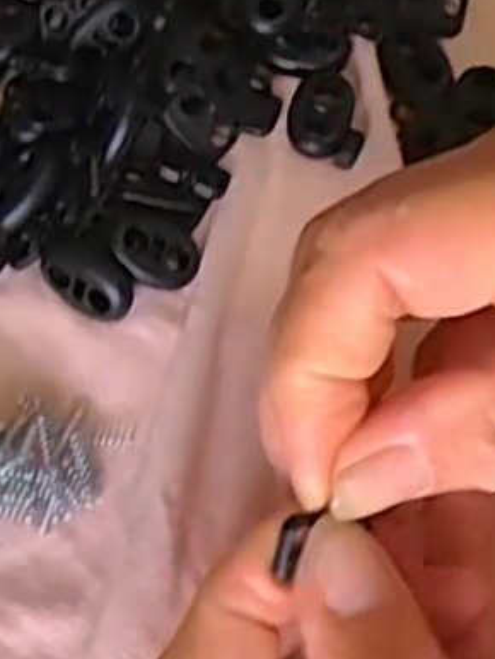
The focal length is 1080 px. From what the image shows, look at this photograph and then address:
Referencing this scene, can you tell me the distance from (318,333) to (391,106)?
0.359 ft

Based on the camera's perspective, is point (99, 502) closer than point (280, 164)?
Yes

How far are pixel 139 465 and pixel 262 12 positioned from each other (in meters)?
0.109

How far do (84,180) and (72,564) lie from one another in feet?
0.271

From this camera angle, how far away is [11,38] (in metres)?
0.250

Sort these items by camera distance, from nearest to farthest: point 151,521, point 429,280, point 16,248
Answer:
1. point 429,280
2. point 151,521
3. point 16,248

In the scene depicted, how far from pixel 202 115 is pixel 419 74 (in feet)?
0.175

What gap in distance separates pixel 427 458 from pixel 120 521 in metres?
0.079

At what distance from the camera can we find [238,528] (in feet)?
0.731

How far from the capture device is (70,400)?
235 millimetres

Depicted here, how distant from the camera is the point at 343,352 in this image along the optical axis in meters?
0.163

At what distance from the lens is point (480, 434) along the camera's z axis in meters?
0.168

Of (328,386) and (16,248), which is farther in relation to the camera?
(16,248)

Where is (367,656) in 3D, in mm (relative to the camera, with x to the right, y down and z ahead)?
(18, 50, 161)

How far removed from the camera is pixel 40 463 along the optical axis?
8.85 inches

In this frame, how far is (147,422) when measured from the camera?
23.1 centimetres

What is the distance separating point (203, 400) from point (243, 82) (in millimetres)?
76

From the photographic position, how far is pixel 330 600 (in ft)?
0.553

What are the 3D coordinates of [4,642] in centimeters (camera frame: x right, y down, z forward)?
(-4.9, 6.3, 21.5)

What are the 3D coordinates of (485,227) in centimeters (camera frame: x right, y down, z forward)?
(3.4, -1.5, 15.5)

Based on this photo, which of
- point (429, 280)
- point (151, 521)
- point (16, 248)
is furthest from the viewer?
point (16, 248)

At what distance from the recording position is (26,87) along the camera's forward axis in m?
0.243

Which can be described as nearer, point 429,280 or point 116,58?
point 429,280
